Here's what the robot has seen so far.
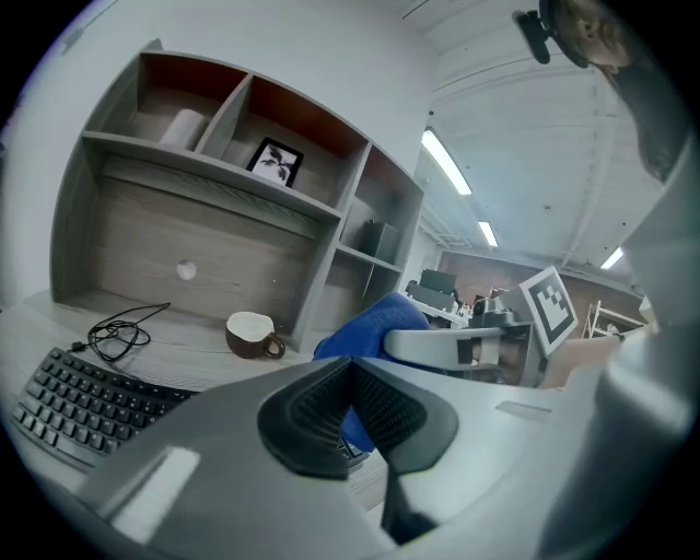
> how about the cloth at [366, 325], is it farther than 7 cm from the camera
yes
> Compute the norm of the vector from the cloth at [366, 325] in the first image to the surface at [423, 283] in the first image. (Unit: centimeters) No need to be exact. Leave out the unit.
297
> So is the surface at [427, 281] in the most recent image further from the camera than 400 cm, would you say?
no
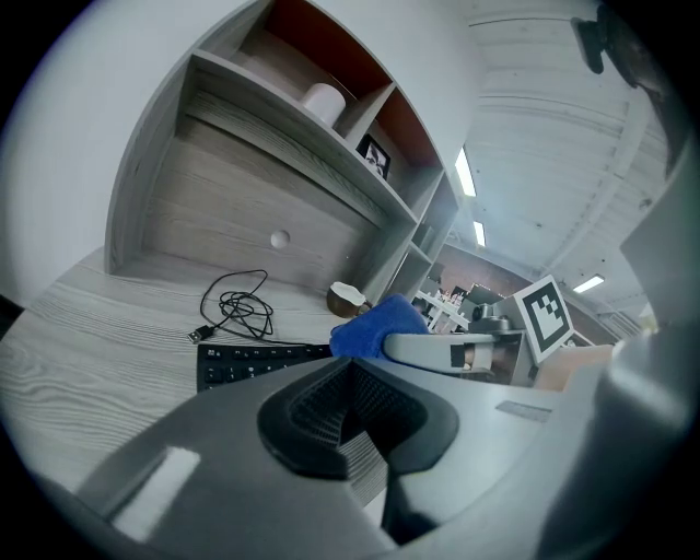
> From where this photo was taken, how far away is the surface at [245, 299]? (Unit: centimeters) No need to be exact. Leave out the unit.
28
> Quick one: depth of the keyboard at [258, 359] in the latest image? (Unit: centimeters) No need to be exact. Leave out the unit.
15
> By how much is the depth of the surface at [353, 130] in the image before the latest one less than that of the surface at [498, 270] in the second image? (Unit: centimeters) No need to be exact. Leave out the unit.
372
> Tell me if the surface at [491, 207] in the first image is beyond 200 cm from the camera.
yes
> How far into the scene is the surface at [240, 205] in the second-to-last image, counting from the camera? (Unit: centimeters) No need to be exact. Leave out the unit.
33
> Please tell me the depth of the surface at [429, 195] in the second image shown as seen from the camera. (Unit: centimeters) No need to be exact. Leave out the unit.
47
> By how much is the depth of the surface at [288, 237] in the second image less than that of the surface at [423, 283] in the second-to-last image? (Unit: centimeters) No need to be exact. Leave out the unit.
240
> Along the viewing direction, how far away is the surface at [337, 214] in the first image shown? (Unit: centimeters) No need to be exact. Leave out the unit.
34
